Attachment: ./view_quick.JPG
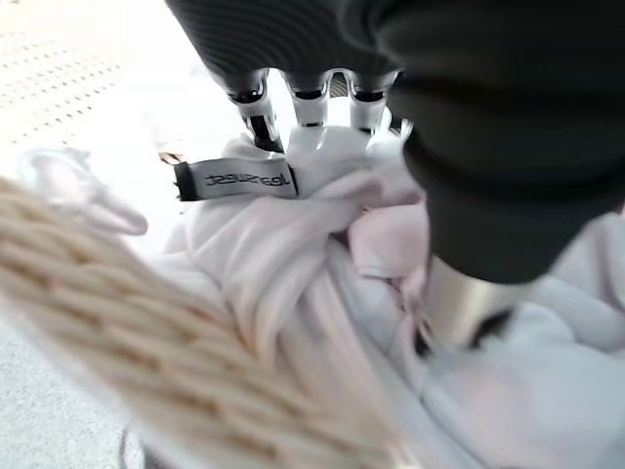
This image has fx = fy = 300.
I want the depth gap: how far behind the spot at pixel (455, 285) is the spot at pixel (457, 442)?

It's 0.022 metres deeper.

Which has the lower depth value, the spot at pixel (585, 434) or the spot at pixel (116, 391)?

Looks like the spot at pixel (116, 391).

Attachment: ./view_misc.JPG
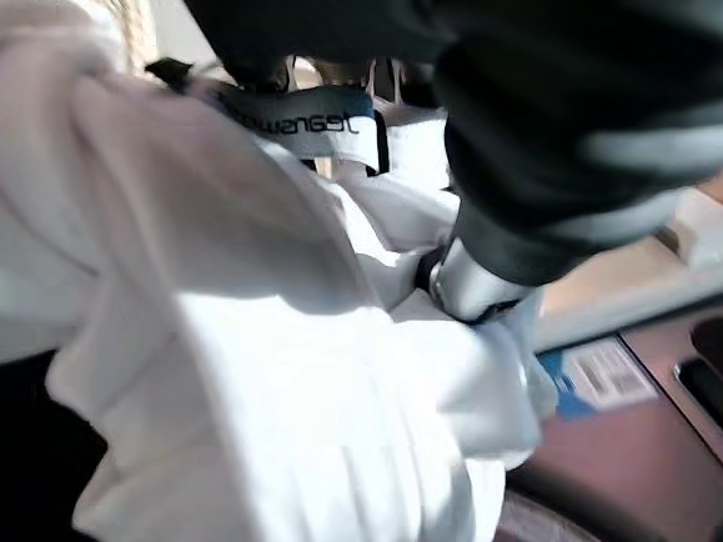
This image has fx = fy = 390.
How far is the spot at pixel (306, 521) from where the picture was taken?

0.077 metres.

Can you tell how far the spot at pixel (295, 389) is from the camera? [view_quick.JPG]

Roughly 0.117 metres from the viewpoint.

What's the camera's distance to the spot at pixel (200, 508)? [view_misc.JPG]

Looks like 0.082 metres.

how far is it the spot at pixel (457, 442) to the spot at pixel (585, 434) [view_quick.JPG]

Around 0.057 metres, point to point.

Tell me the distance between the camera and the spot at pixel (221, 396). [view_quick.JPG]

The camera is 0.082 metres from the spot at pixel (221, 396).

